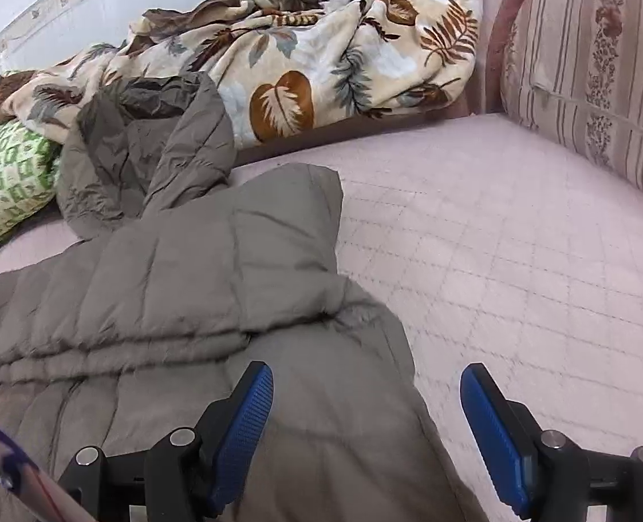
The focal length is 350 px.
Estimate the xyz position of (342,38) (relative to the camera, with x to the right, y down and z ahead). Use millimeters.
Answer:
(23, -375, 507)

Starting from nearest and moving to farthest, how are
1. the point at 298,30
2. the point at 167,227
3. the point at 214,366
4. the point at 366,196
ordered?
the point at 214,366, the point at 167,227, the point at 366,196, the point at 298,30

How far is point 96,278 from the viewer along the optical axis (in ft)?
0.84

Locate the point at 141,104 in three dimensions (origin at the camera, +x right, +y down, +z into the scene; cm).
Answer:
(-28.6, -24.2, 45.9)

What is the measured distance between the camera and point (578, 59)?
357 mm

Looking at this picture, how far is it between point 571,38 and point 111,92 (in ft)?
2.32

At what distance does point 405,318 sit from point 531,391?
4.14 inches

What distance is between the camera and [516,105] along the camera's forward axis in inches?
20.72

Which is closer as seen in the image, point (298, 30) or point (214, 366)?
point (214, 366)

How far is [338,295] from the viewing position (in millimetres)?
233

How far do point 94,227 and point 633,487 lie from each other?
1.748ft

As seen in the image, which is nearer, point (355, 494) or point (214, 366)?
point (355, 494)

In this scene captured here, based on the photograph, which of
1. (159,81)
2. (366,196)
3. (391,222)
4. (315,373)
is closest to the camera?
(315,373)

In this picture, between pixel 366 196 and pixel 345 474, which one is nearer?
pixel 345 474

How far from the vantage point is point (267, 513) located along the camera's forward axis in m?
0.13

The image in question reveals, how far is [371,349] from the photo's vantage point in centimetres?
19.6

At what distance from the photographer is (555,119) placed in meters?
0.44

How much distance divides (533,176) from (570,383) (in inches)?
11.79

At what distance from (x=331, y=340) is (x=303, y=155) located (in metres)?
0.41

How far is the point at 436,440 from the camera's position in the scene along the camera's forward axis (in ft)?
0.45

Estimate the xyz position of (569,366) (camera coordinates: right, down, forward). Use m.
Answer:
(0.160, 0.069, 0.181)

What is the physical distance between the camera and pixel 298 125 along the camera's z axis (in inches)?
21.20

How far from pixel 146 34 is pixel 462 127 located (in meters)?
0.69
